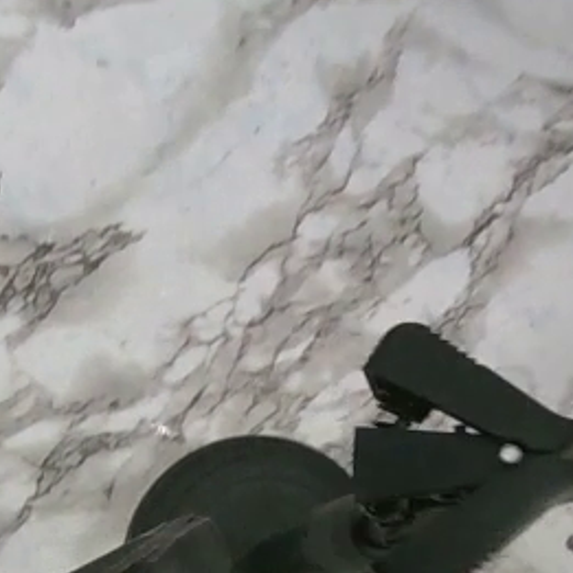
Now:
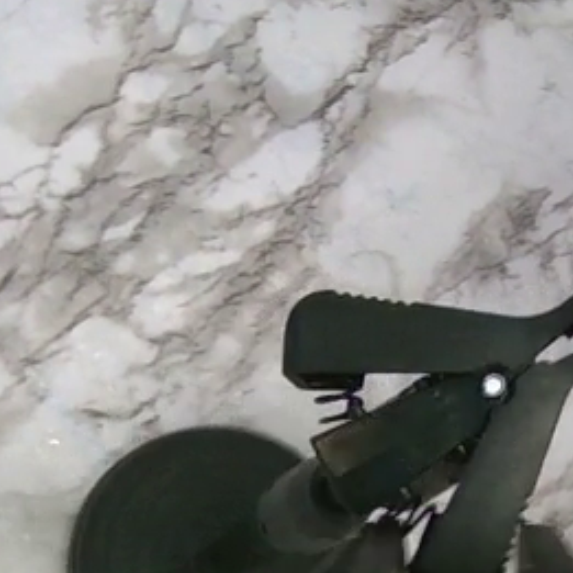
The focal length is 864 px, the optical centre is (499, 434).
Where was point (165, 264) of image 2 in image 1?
[328, 382]
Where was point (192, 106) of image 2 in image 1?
[357, 240]
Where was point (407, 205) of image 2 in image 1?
[545, 323]
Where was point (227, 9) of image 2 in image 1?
[391, 153]
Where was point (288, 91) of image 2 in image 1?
[442, 221]
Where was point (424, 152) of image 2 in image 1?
[563, 273]
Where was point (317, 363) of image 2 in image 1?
moved
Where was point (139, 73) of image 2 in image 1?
[314, 213]
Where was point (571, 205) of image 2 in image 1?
out of view
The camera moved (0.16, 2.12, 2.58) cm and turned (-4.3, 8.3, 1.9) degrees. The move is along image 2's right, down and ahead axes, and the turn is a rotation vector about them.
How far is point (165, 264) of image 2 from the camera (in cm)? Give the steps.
Same point in image 1: (328, 382)
Lens distortion: small
Corrected for the turn = (328, 382) rotated by (4.3, -8.3, -1.9) degrees = (188, 321)
Shift in y = 321 − 264 = 57 px
Pixels from centre = 321 − 434 = -113 px
Depth = (focal length × move down − pixels from centre × move ahead) ÷ shift = (864 × 2.12 − (-113) × 2.58) ÷ 57 = (1831.68 − (-291.54)) ÷ 57 = 2123.22 ÷ 57 = 37.2 cm
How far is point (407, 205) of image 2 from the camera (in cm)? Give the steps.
Same point in image 1: (545, 323)
Lens distortion: small
Corrected for the turn = (545, 323) rotated by (4.3, -8.3, -1.9) degrees = (414, 256)
Shift in y = 256 − 205 = 51 px
Pixels from centre = 256 − 434 = -178 px
Depth = (focal length × move down − pixels from centre × move ahead) ÷ shift = (864 × 2.12 − (-178) × 2.58) ÷ 51 = (1831.68 − (-459.24)) ÷ 51 = 2290.92 ÷ 51 = 44.9 cm
